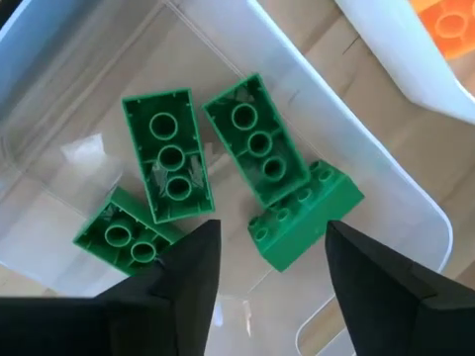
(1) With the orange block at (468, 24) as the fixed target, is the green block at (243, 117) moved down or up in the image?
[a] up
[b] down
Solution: a
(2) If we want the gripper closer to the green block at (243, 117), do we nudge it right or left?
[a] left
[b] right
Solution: a
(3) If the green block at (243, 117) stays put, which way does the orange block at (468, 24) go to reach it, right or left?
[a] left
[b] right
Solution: a
